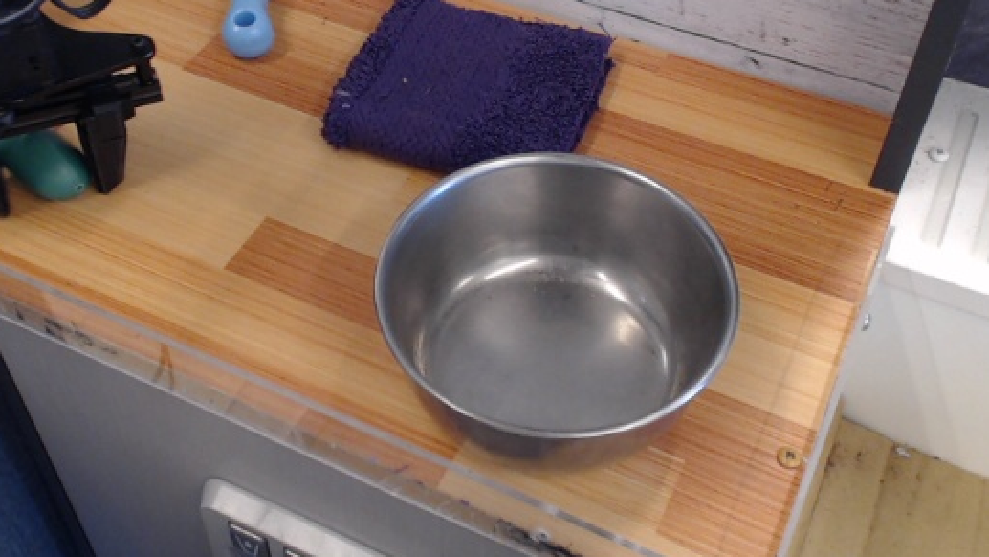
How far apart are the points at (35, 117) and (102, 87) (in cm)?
2.8
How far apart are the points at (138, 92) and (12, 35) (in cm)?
6.3
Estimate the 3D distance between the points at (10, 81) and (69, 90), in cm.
3.5
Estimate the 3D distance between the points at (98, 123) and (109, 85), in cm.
1.6
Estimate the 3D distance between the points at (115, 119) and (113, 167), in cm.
2.9
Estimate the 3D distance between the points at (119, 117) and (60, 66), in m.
0.03
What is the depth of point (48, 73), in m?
0.43
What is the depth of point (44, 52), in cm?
42.1
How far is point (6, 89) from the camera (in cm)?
42.6
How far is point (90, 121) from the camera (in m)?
0.45
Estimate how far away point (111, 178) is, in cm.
48.1
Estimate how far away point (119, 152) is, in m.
0.47
